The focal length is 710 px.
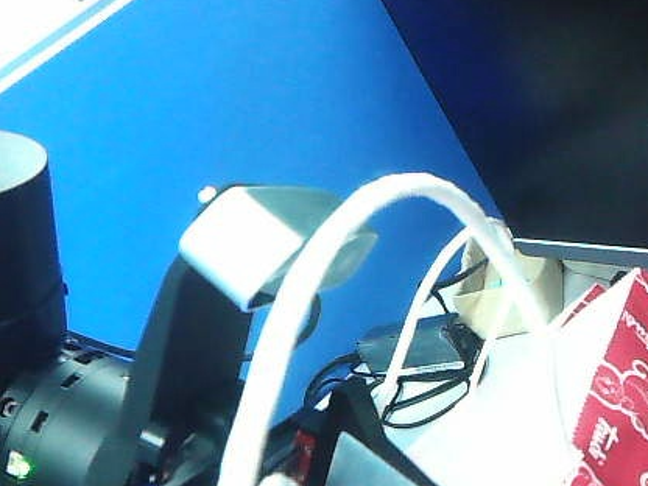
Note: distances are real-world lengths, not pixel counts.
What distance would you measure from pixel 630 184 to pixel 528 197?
8.4 centimetres

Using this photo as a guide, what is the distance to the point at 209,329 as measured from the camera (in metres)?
0.21

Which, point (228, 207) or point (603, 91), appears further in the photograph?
point (603, 91)

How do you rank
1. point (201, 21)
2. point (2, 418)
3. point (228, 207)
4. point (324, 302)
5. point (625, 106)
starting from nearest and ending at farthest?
point (228, 207), point (2, 418), point (625, 106), point (201, 21), point (324, 302)

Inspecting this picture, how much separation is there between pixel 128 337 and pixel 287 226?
21.55 inches

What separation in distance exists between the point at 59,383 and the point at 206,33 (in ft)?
1.66

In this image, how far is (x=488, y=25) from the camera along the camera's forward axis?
1.333 ft

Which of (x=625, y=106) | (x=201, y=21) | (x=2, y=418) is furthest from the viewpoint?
(x=201, y=21)

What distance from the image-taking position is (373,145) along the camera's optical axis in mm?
755

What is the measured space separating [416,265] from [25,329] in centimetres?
61.6

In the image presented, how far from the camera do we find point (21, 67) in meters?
0.60

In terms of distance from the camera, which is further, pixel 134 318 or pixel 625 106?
pixel 134 318

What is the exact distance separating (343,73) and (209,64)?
0.465ft

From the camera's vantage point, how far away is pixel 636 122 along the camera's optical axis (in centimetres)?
38.1

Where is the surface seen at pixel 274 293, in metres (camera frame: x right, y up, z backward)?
(-0.012, -0.013, -0.179)

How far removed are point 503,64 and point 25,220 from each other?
11.87 inches

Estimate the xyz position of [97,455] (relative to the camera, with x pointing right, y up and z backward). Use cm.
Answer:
(-6.4, -6.0, -19.9)

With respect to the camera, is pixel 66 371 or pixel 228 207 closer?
pixel 228 207

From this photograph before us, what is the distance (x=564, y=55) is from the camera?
15.08 inches

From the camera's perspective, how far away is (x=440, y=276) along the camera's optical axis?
827mm

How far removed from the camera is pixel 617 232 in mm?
452

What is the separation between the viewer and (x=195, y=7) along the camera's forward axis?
2.148ft

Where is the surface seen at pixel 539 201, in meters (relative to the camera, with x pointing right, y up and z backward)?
(0.147, 0.028, -0.486)
